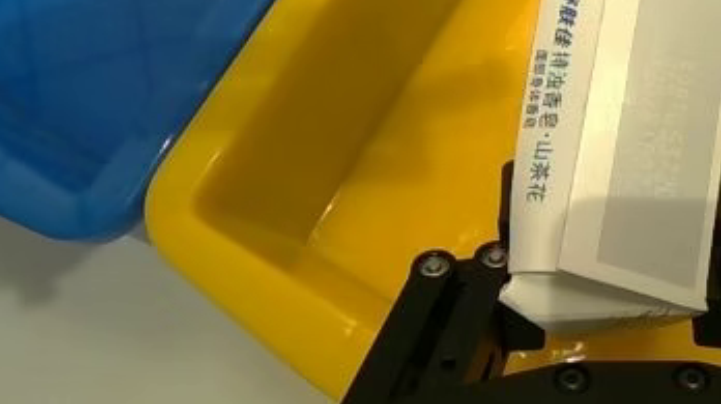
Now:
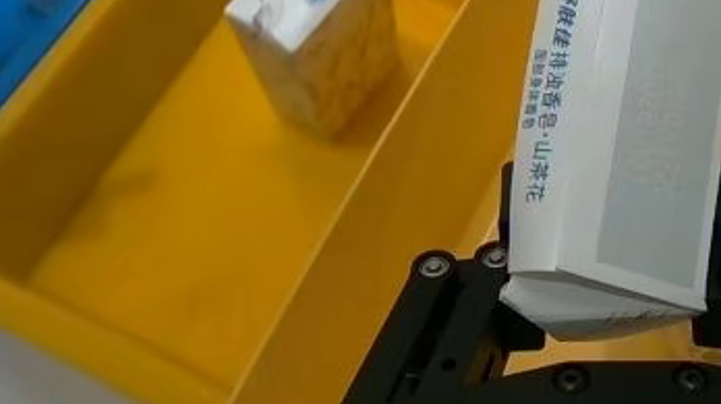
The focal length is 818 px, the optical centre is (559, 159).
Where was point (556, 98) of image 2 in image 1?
moved
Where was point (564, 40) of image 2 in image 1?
moved
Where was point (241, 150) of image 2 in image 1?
out of view
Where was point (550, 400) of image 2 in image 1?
on the gripper
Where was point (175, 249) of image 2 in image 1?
hidden
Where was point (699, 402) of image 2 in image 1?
on the gripper
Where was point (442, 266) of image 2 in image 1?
on the gripper
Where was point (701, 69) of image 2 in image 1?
moved
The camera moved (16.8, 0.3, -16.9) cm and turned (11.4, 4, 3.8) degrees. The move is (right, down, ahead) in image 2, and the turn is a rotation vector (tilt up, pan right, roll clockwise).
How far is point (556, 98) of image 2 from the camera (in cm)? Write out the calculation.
Same point in image 1: it moved, so can't triangulate
Depth ~ 15.4 cm
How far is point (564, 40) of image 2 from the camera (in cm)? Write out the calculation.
Same point in image 1: it moved, so can't triangulate
Depth ~ 15.6 cm
